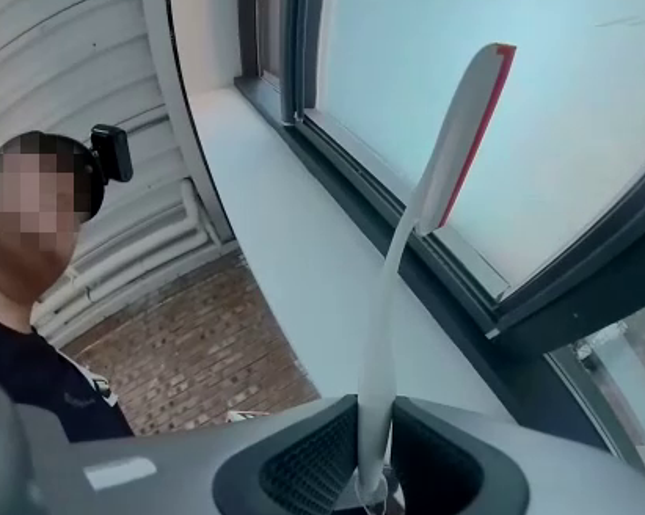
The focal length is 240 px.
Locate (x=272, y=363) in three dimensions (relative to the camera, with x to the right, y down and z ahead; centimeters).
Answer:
(-30.8, 59.6, 130.2)

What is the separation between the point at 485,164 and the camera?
295 millimetres

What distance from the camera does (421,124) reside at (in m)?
0.385

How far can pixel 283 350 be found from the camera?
1.346 m

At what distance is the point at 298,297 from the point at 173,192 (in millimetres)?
1609

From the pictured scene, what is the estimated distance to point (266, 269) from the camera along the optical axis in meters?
0.454

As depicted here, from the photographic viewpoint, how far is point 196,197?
156.1 cm

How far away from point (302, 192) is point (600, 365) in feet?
2.609

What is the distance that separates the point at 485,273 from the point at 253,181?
577 mm

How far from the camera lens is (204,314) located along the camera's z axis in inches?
58.65

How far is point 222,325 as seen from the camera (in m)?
1.447

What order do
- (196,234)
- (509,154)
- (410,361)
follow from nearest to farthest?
(509,154), (410,361), (196,234)

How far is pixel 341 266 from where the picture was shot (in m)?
0.461

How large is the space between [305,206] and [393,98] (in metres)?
0.301

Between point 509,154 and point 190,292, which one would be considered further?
point 190,292

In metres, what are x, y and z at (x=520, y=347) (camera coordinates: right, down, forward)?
(0.301, 0.139, 0.265)

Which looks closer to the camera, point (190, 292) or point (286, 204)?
point (286, 204)
